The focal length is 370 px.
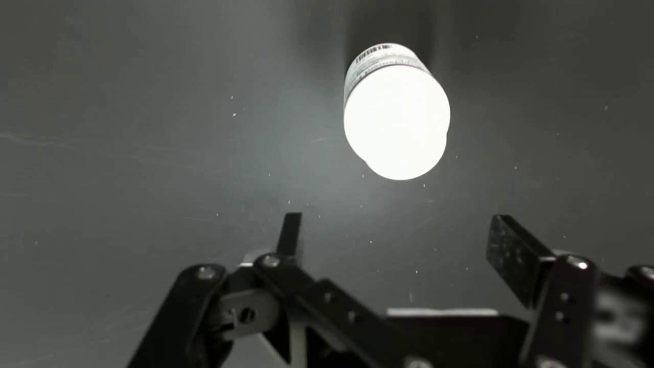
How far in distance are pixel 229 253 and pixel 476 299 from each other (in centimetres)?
24.6

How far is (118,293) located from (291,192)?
0.728ft

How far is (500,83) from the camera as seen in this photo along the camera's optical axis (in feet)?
0.856

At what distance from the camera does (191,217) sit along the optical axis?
331 millimetres

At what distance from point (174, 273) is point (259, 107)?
0.197 m

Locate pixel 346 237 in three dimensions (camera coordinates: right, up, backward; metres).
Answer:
(0.015, -0.046, -0.337)

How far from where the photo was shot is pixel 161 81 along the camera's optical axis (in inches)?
10.61

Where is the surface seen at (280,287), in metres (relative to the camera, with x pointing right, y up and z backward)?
(-0.013, -0.028, -0.103)

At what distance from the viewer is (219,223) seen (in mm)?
334

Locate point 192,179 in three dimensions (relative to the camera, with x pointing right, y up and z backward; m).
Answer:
(-0.113, 0.005, -0.311)

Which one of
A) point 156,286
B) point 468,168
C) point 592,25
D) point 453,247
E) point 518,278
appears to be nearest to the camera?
point 518,278

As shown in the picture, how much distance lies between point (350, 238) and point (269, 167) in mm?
99

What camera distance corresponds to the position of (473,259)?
13.55 inches

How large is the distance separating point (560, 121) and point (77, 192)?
390 millimetres

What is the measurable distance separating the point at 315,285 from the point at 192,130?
22.7cm

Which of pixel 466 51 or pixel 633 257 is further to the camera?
pixel 633 257

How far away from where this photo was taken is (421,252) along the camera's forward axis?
343mm

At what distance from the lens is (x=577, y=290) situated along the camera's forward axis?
9.6cm

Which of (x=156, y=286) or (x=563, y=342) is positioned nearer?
(x=563, y=342)

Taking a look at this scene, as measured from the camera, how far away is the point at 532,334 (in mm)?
78

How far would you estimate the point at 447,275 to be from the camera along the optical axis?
1.166 feet

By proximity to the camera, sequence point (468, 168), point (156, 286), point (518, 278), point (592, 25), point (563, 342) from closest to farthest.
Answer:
point (563, 342)
point (518, 278)
point (592, 25)
point (468, 168)
point (156, 286)

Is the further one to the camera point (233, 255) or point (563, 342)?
point (233, 255)
